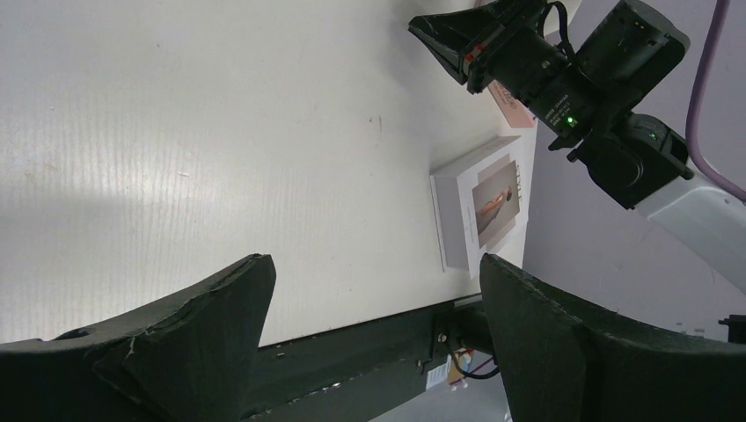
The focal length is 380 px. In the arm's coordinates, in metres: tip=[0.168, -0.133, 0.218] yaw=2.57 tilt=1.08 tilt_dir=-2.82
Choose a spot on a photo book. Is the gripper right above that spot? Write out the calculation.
Photo book: pixel (475, 184)
Where the gripper would land: (170, 219)
Offset right in the image ≈ 0.386 m
Offset up in the image ≈ 0.019 m
Image right, in the arm's axes = (cos(yaw), sin(yaw)) = (cos(2.57), sin(2.57)) = (-0.841, 0.541)
Image up, in the arm's axes = (-sin(yaw), cos(yaw)) = (-0.541, -0.841)
Move = offset right · image right + offset up · image up = 0.386 · (-0.841, 0.541) + 0.019 · (-0.541, -0.841) = (-0.335, 0.193) m
Goal = tip + move = (0.168, -0.133) + (-0.335, 0.193) = (-0.167, 0.060) m
Distance to move = √((-0.335)² + 0.193²) = 0.387 m
Lined up (within 0.02 m)? 0.387 ≥ 0.02, so no
